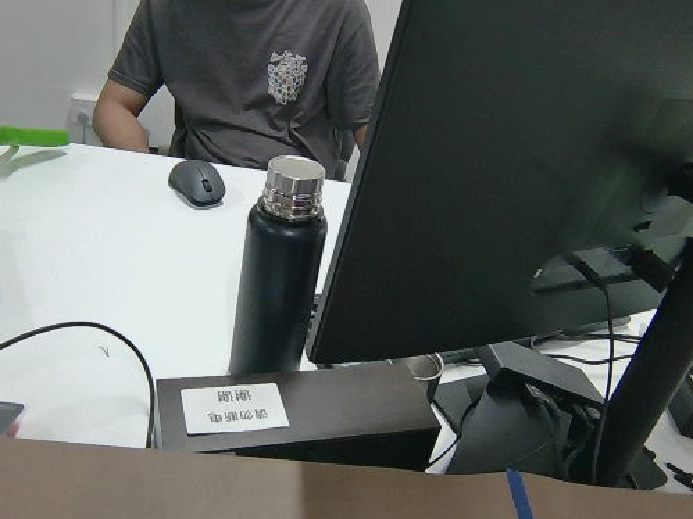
the spot at (x=67, y=107) camera range ... 218 cm
Euclidean the spot at (x=513, y=418)–the spot at (x=364, y=401) ... 15 cm
the spot at (x=372, y=57) or the spot at (x=645, y=150) farther away ... the spot at (x=372, y=57)
